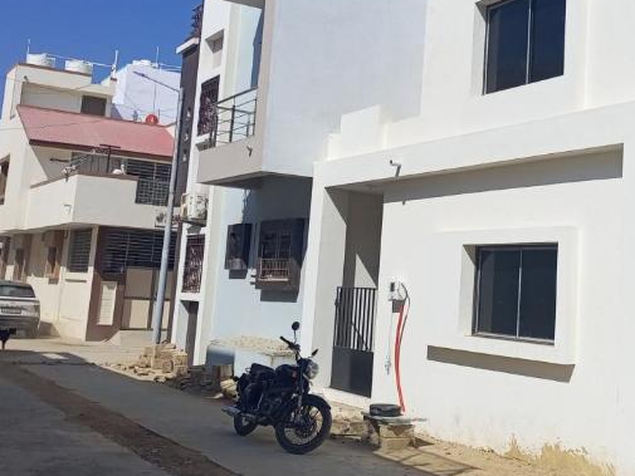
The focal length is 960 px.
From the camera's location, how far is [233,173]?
51.9 feet

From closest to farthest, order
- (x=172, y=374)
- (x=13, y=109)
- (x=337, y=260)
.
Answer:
(x=337, y=260) → (x=172, y=374) → (x=13, y=109)

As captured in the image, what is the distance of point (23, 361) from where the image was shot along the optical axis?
20873 millimetres

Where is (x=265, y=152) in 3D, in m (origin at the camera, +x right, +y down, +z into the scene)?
(-0.78, -1.32, 14.77)

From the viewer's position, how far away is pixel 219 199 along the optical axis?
67.5 feet

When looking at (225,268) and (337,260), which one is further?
(225,268)

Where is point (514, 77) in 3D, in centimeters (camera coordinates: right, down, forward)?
(232, -190, 1103)

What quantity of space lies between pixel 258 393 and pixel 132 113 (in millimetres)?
33979

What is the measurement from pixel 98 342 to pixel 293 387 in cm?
1978

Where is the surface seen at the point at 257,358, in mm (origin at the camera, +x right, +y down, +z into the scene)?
(-959, 1947, 16125)

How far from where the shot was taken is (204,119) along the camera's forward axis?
21.3 metres

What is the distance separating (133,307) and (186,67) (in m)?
7.66

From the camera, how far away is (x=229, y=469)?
9.63m

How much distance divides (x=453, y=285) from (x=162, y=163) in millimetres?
23178

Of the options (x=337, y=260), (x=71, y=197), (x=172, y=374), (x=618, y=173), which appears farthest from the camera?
(x=71, y=197)

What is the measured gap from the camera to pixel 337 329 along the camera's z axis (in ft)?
48.4

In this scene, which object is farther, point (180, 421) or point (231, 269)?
point (231, 269)

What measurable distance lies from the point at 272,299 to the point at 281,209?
1.63 metres

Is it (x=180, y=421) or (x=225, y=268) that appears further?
(x=225, y=268)

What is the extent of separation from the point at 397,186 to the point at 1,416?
5.75m

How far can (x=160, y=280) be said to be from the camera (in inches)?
1013

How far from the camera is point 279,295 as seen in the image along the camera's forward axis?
17.2 meters

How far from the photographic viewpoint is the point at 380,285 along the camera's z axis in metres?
13.1
